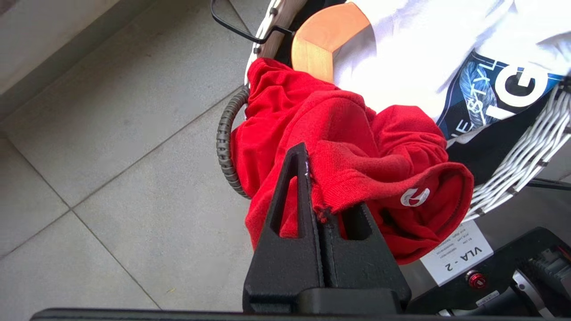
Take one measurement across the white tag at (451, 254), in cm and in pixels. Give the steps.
True span ≈ 9.7 cm
Endpoints: (427, 270), (483, 235)
Apparent span = √((483 − 427)² + (270 − 235)²) = 66 px
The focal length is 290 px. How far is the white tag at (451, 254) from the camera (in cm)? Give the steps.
Distance = focal length × true span ÷ apparent span = 290 × 9.7 ÷ 66 = 42.6 cm
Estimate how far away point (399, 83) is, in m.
0.30
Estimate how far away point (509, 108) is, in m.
0.30
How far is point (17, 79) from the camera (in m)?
0.54
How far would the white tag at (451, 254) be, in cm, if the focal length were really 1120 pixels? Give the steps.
Distance = focal length × true span ÷ apparent span = 1120 × 9.7 ÷ 66 = 164.6 cm
